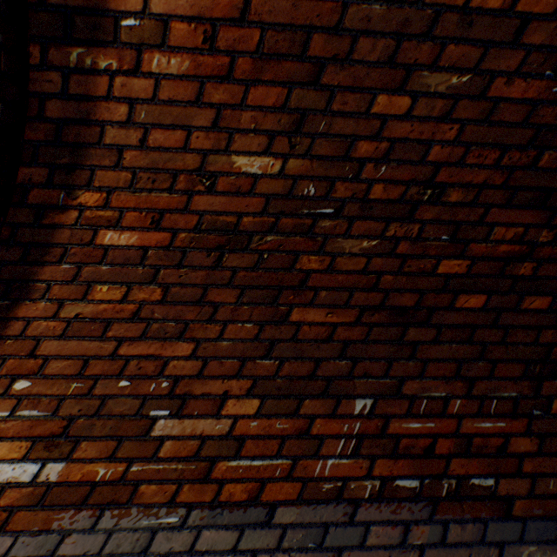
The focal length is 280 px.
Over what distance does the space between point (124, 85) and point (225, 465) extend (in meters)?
1.61

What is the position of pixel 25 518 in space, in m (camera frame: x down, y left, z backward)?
(0.95, 1.00, -1.11)

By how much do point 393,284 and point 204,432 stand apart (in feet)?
3.65

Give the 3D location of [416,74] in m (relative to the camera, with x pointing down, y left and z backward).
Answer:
(-0.82, -0.56, -1.12)

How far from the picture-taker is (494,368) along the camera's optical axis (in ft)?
4.49

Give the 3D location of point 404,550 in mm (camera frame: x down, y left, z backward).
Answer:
(1131, -523, -1158)

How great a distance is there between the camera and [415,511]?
47.3 inches

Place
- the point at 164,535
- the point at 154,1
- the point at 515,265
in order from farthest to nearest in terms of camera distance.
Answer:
the point at 515,265
the point at 164,535
the point at 154,1

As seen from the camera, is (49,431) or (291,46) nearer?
(291,46)

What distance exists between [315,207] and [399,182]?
0.40 meters

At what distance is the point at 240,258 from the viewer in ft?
4.32

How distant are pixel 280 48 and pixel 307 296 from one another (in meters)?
1.01

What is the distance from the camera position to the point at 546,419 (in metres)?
1.34

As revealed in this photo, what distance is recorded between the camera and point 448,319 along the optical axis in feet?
4.53

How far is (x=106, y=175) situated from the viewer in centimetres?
121

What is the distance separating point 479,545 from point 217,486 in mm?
1138

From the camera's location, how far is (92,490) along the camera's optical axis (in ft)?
3.76

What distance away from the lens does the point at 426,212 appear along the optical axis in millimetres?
1326

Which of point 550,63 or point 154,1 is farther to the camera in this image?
point 550,63

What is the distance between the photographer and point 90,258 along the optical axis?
1.27 m

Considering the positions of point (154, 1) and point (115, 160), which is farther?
point (115, 160)

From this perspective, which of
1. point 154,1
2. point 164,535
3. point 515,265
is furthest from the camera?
point 515,265

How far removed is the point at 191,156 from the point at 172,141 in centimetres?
9
